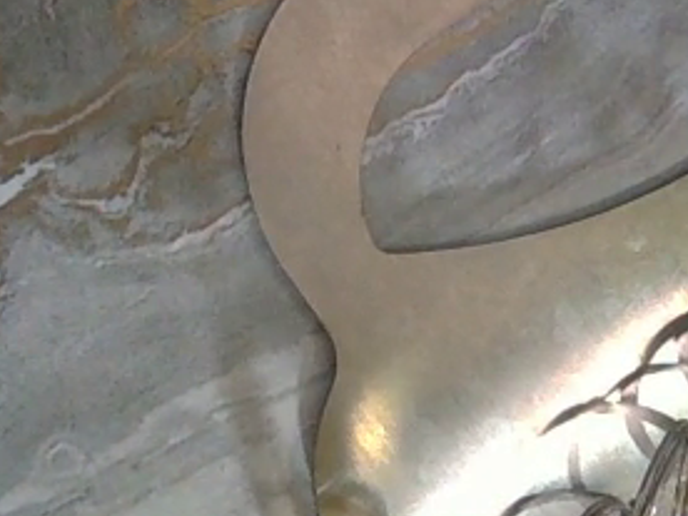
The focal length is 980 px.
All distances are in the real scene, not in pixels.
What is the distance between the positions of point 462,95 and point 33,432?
0.057m

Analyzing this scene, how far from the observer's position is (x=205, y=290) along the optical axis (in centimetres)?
10.2

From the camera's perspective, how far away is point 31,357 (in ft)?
0.322

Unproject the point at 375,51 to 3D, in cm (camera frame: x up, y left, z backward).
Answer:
(2.2, -0.3, -10.4)

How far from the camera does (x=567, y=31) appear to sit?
11.0 cm

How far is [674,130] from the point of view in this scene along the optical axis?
0.380 feet

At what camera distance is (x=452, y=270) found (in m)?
0.110

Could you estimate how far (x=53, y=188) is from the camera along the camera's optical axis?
97 mm

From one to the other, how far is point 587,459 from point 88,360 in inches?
2.34

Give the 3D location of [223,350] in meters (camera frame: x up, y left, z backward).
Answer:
(-0.010, 0.013, -0.104)

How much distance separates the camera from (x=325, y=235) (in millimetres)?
104

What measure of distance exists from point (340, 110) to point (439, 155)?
13mm

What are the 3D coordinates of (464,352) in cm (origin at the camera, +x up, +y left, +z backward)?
(-1.1, -1.4, -11.1)

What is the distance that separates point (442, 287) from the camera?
109 mm

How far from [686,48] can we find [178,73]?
0.060 meters

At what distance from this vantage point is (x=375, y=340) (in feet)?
0.352

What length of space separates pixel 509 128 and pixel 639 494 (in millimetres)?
48

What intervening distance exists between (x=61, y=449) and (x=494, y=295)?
5.0cm
